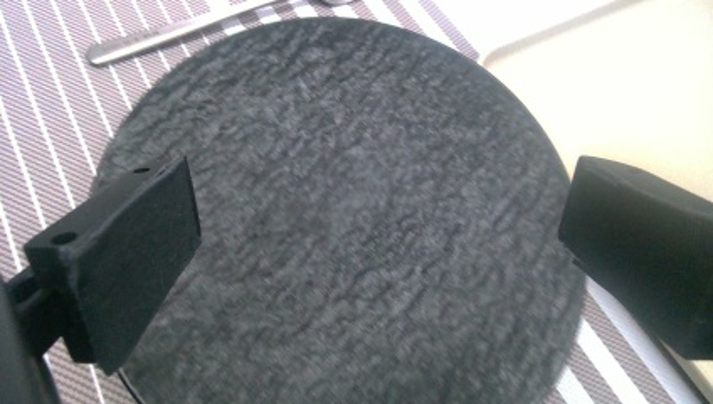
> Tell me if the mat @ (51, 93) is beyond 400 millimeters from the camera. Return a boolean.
False
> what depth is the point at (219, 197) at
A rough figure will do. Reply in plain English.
The image puts the point at (219, 197) at a depth of 157 millimeters.
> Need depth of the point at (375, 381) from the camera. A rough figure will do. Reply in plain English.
The point at (375, 381) is at a depth of 135 millimeters.
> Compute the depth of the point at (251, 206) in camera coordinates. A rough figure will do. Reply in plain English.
The distance from the camera to the point at (251, 206) is 159 millimeters.
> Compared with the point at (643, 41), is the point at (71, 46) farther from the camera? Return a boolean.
False
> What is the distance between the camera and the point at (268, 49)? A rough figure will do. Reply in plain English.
The estimated depth of the point at (268, 49) from the camera is 183 millimeters.
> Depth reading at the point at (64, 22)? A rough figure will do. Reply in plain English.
The image puts the point at (64, 22) at a depth of 196 millimeters.
